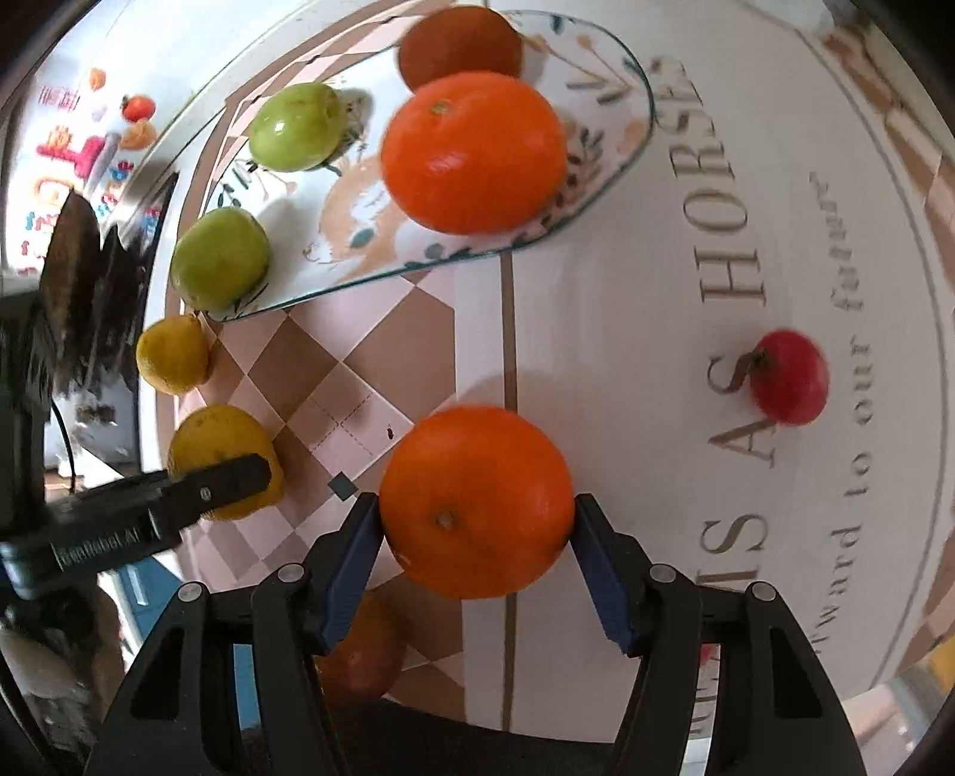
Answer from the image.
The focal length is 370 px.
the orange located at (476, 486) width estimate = 5.5 cm
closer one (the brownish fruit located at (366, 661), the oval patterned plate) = The brownish fruit
